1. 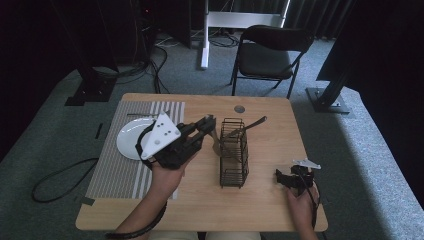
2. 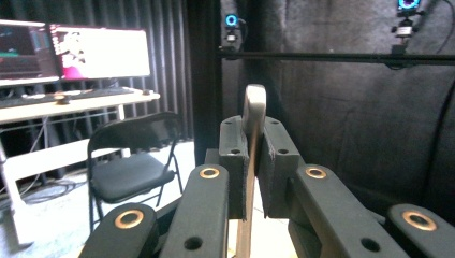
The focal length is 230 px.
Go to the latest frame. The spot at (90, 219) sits 1.18 m from the camera.
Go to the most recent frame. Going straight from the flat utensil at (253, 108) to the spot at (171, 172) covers 1.20 m.
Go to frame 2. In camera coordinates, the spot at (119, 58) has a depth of 1.76 m.
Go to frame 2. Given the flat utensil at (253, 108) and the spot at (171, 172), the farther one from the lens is the spot at (171, 172).
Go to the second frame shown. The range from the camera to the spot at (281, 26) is 1.31 m.
